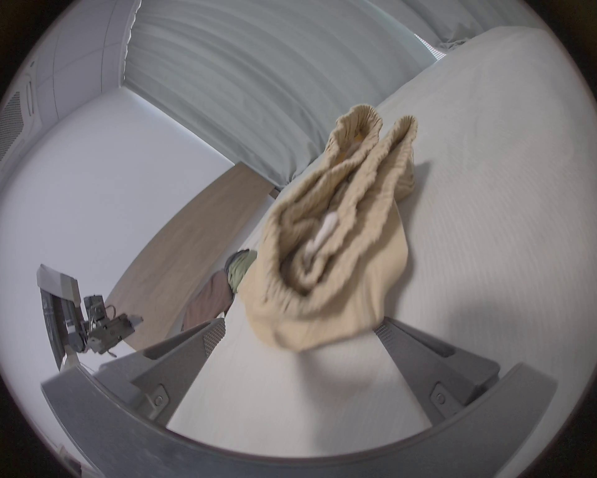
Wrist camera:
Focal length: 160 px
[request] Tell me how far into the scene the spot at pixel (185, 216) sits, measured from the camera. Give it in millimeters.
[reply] 902 millimeters.
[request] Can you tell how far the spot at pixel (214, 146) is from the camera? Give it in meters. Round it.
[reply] 1.21 meters.
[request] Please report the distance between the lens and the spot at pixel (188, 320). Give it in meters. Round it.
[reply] 0.39 meters.
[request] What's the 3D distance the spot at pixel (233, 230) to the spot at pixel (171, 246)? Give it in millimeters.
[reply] 409 millimeters.
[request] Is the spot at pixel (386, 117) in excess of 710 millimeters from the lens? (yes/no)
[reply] No.
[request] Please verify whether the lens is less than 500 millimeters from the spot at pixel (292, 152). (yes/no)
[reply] No.
